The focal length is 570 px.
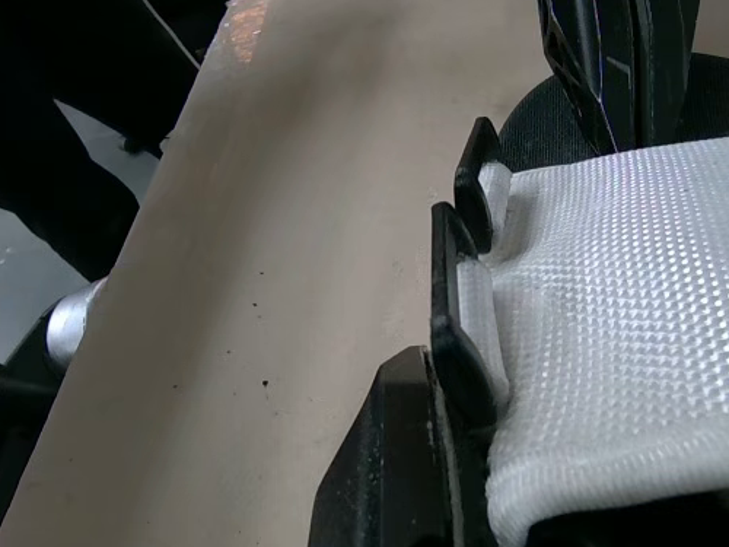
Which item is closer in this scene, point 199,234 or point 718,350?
point 718,350

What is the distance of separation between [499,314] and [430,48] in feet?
0.534

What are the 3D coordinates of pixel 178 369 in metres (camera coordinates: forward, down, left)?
(0.157, 0.026, 0.050)

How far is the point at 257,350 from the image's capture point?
15.2 cm

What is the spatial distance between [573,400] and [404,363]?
21 millimetres

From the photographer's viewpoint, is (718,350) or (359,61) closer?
(718,350)

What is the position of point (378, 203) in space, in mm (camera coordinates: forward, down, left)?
(172, -21, -4)

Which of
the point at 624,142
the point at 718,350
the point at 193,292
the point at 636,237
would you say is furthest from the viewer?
the point at 193,292

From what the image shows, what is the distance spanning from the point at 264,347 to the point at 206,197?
0.072m

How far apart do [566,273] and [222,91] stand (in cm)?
19.8

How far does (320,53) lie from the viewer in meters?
0.235

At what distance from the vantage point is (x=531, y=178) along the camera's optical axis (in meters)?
0.113

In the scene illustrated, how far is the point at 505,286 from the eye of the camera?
0.081 m

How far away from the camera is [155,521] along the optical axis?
130 mm

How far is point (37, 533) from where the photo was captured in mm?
139

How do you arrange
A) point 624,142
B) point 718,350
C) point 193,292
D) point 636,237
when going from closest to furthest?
1. point 718,350
2. point 636,237
3. point 624,142
4. point 193,292

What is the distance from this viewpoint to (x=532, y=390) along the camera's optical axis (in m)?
0.063

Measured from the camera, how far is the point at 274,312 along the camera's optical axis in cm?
15.9

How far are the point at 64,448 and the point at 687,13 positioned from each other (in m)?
0.179

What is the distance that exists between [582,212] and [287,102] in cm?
15.2

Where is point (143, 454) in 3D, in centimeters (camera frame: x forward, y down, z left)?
(14.3, 4.5, 5.5)

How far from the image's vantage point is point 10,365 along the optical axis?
33.7cm

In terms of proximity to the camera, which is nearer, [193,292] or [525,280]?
[525,280]
